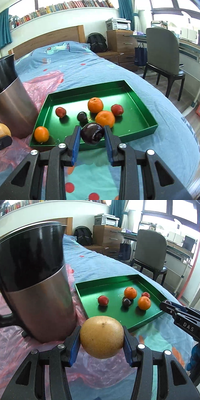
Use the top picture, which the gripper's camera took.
[request] How far off is the chair @ 163,58 from the dark purple plum @ 92,135?
[reply] It comes to 98.9 cm.
[request] How far is the dark purple plum @ 92,135 from where the picture was taken?
[reply] I'd estimate 10.3 cm.
[request] From the camera, how far is point 38,89?
[reply] 40.5 cm.
[request] If you measured from the camera, would the green tray @ 141,123 or the chair @ 163,58 be closer?
[reply] The green tray is closer.
